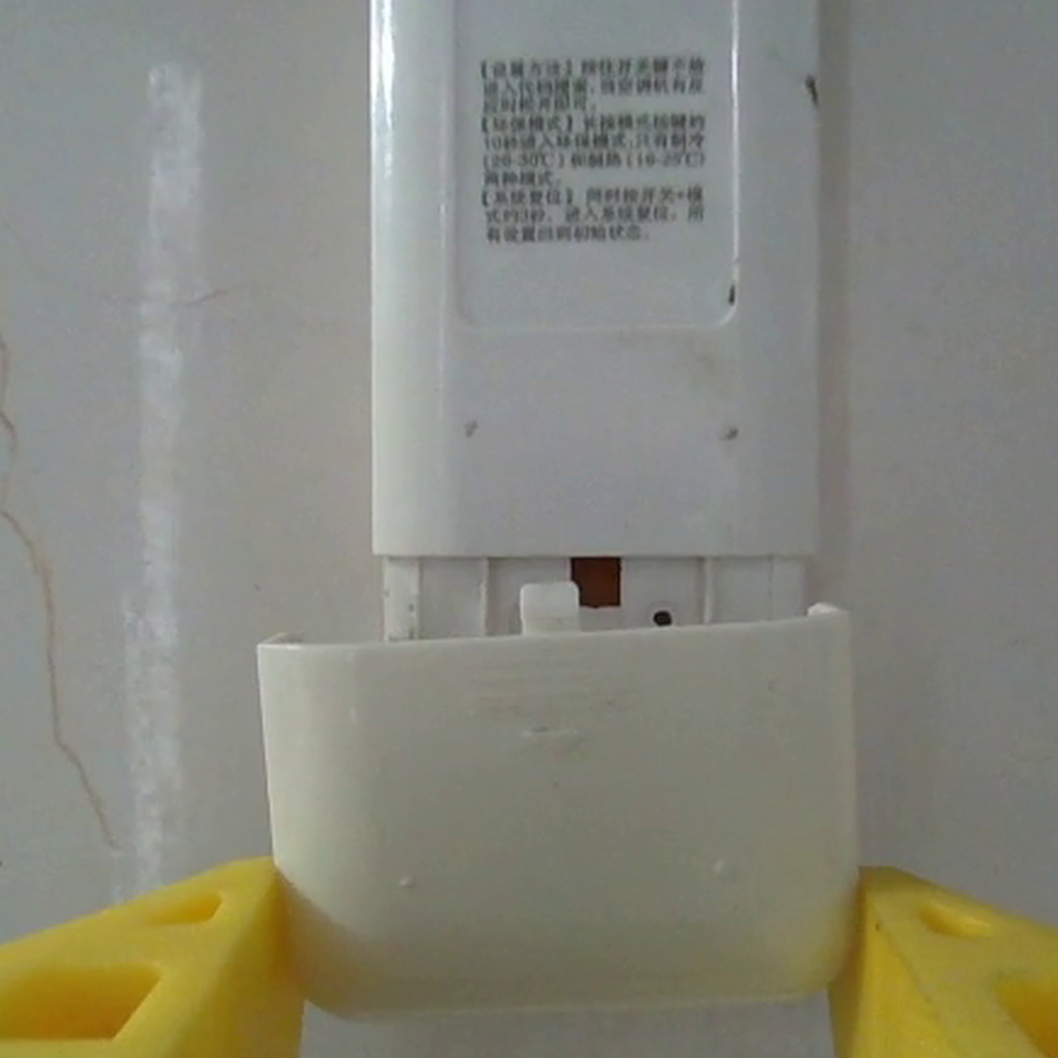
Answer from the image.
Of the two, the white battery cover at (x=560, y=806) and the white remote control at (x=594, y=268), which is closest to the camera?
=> The white battery cover.
